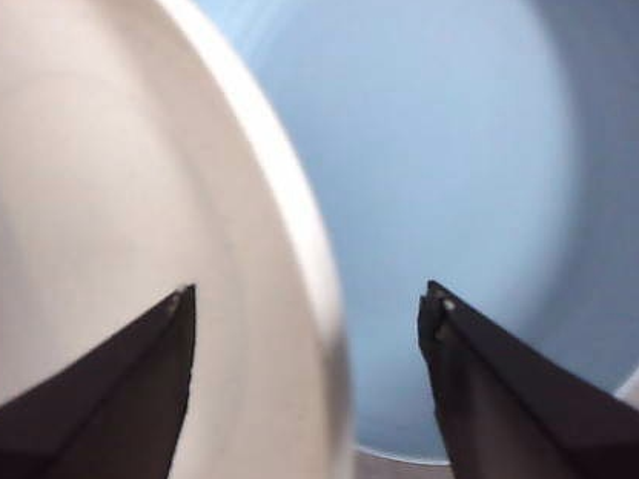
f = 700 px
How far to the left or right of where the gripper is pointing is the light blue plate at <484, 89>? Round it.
Right 6 cm.
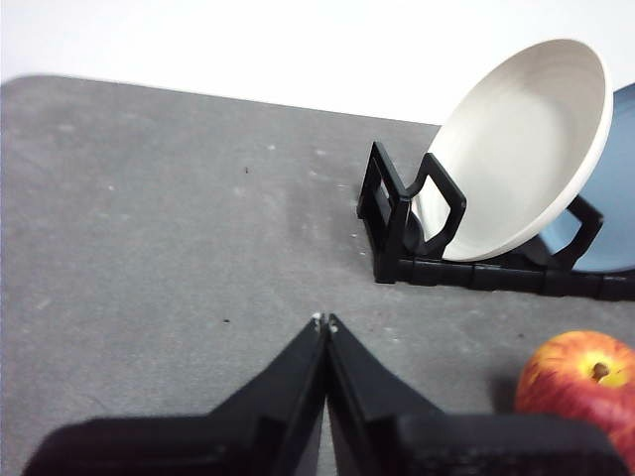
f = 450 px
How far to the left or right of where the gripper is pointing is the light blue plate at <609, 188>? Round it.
Right 27 cm.
